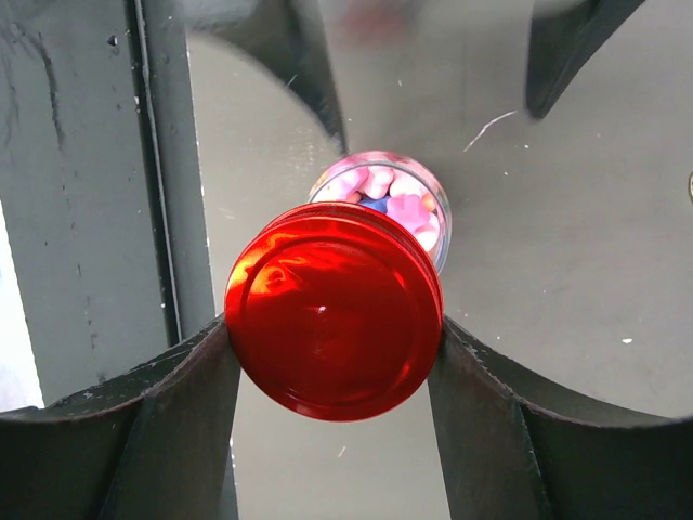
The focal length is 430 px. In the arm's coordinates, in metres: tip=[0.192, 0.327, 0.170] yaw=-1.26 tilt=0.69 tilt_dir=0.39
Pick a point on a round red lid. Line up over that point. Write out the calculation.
Round red lid: at (334, 312)
Where the gripper would land: (335, 321)
Gap right in the image ≈ 0.002 m
Gap up in the image ≈ 0.012 m
Image right, in the arm's axes = (cos(yaw), sin(yaw)) = (cos(-1.26), sin(-1.26)) = (0.306, -0.952)
Image up, in the arm's axes = (-sin(yaw), cos(yaw)) = (0.952, 0.306)
Move = gap right · image right + gap up · image up = 0.002 · (0.306, -0.952) + 0.012 · (0.952, 0.306) = (0.012, 0.002) m
Goal = tip + move = (0.192, 0.327) + (0.012, 0.002) = (0.204, 0.329) m
Length of the move = √(0.012² + 0.002²) = 0.012 m
Lined up before the move (within 0.02 m)? 0.012 < 0.02, so yes
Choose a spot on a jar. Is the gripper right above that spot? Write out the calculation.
Jar: at (417, 211)
Where the gripper would land: (335, 321)
Gap right in the image ≈ 0.036 m
Gap up in the image ≈ 0.034 m
Image right, in the arm's axes = (cos(yaw), sin(yaw)) = (cos(-1.26), sin(-1.26)) = (0.306, -0.952)
Image up, in the arm's axes = (-sin(yaw), cos(yaw)) = (0.952, 0.306)
Move = gap right · image right + gap up · image up = 0.036 · (0.306, -0.952) + 0.034 · (0.952, 0.306) = (0.043, -0.024) m
Goal = tip + move = (0.192, 0.327) + (0.043, -0.024) = (0.235, 0.303) m
Length of the move = √(0.043² + (-0.024)²) = 0.049 m
Lined up (within 0.02 m)? 0.049 ≥ 0.02, so no
